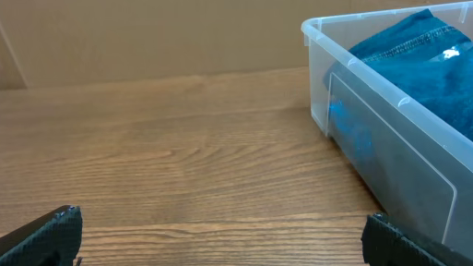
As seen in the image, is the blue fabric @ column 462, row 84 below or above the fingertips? above
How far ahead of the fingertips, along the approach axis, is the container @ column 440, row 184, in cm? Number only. 8.6
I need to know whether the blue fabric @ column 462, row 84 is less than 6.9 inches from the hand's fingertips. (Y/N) N
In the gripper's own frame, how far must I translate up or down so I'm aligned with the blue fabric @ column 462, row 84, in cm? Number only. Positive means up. -2.3
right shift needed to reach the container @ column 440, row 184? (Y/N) Y
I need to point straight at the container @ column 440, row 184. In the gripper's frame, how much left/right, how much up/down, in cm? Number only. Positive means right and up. (14.3, -5.4)
